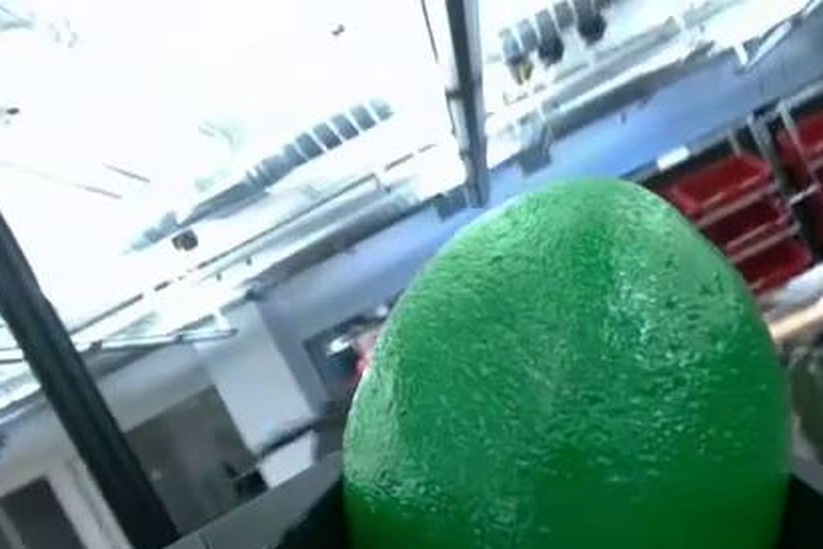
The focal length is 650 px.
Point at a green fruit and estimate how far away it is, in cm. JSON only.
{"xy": [569, 431], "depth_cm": 7.8}
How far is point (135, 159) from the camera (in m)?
3.758
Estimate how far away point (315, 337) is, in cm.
503.4
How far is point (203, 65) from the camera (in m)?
3.251
